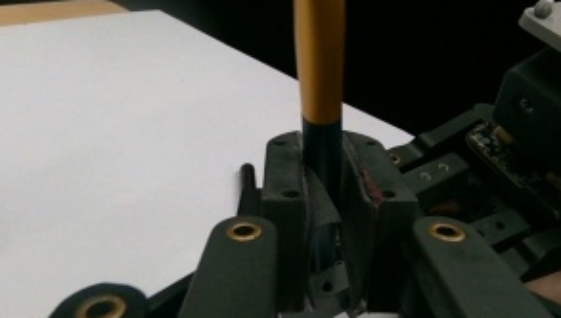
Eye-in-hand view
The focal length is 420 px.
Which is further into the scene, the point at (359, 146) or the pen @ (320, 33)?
point at (359, 146)
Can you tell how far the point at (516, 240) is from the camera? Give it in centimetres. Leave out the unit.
14.9
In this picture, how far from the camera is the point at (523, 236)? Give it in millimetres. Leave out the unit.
150
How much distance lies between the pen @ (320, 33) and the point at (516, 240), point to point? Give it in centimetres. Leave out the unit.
11.9
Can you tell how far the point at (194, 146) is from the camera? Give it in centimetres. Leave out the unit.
34.0
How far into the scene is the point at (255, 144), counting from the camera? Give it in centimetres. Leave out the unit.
36.9
